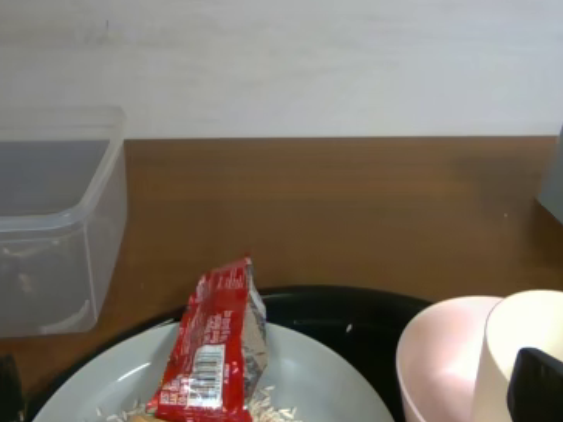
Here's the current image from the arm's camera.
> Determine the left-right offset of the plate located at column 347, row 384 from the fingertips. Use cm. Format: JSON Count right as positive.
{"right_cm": 4.4}
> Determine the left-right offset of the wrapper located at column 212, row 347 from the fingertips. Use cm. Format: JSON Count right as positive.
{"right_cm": -3.0}
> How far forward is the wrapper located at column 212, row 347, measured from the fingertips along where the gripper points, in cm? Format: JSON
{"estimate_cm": 13.7}
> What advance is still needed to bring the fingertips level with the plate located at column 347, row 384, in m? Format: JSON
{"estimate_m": 0.137}
